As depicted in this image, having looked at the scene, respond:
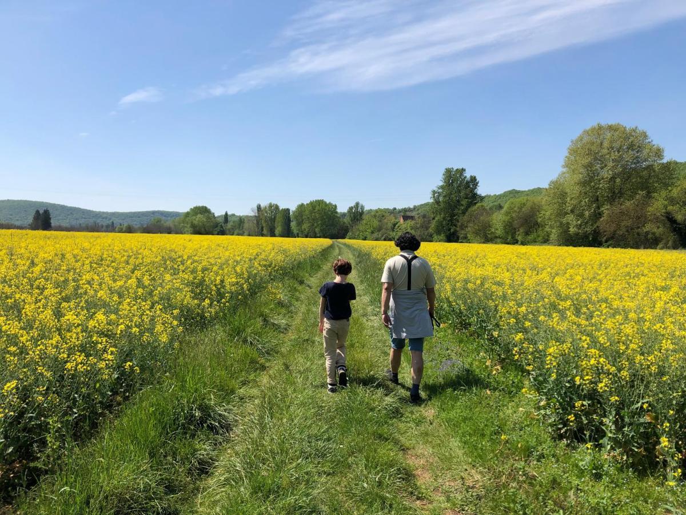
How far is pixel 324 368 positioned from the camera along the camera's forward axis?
578 centimetres

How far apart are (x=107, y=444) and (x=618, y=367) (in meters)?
4.97

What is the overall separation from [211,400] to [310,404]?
1217 mm

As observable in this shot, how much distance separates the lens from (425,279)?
4.97 metres

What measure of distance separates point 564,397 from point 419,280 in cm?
214

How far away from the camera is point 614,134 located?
37.6 meters

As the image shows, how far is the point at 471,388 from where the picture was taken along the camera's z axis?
471 cm

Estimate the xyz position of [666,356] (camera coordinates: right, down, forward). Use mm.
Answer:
(3161, 968, 3318)

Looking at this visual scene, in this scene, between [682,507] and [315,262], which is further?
[315,262]

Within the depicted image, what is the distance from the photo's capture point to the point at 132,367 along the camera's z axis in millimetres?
4340

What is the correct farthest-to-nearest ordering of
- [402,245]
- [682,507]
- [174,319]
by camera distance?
[174,319], [402,245], [682,507]

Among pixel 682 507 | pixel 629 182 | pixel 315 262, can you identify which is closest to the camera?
pixel 682 507

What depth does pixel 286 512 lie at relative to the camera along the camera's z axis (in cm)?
273

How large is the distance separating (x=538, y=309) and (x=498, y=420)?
2.26 m

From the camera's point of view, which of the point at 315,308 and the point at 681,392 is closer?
the point at 681,392

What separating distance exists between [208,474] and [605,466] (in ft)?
11.8

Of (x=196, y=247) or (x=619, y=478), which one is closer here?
(x=619, y=478)

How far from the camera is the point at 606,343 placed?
3703 millimetres

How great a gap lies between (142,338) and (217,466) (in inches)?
88.7

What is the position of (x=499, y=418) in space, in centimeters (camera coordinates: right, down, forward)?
(180, 185, 392)

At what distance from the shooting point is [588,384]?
347 cm

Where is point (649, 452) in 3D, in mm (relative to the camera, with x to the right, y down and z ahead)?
(2763, 1759, 3062)

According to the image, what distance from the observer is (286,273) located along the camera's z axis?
46.0 ft
